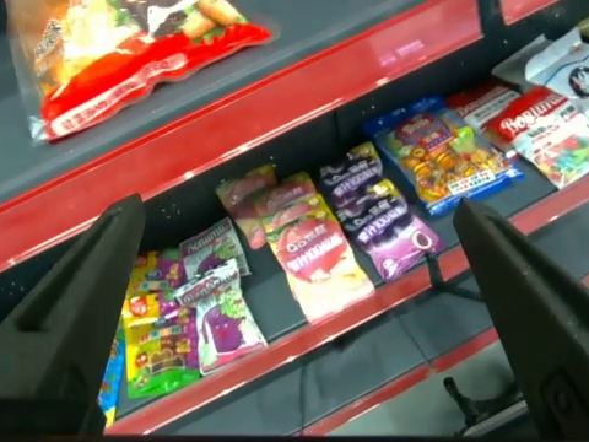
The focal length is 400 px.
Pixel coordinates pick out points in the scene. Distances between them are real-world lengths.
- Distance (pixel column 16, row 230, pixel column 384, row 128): 62.1 centimeters
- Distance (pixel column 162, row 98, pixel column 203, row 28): 5.7 centimeters
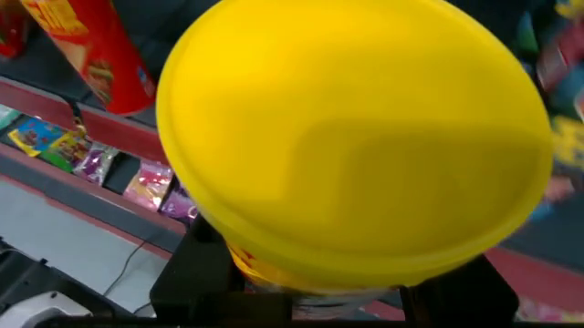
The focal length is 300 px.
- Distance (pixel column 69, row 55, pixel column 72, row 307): 31.3 centimeters
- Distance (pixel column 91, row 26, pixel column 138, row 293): 111.5 centimeters
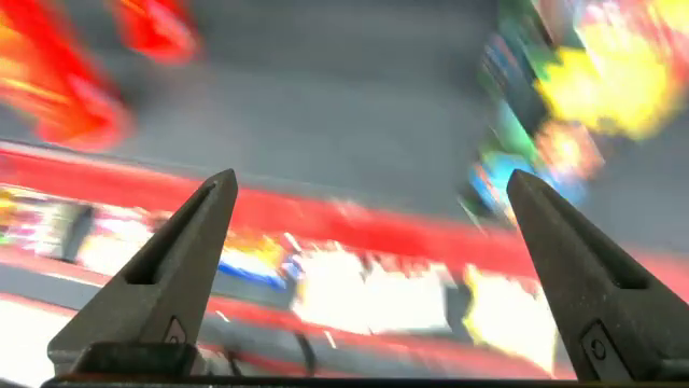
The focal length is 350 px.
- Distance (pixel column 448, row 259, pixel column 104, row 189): 28.8 centimeters
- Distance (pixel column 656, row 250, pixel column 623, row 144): 9.8 centimeters
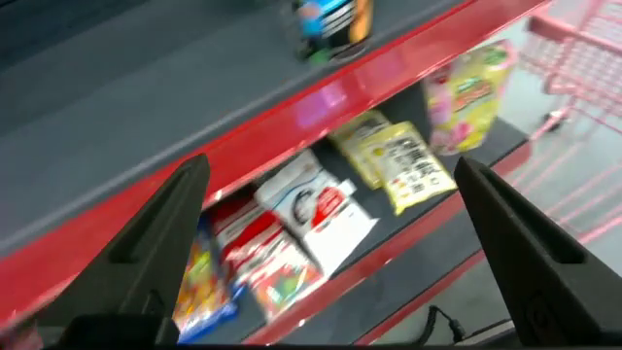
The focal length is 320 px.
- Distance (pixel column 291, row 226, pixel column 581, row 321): 55.3 centimeters
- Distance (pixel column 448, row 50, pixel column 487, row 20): 4.8 centimeters
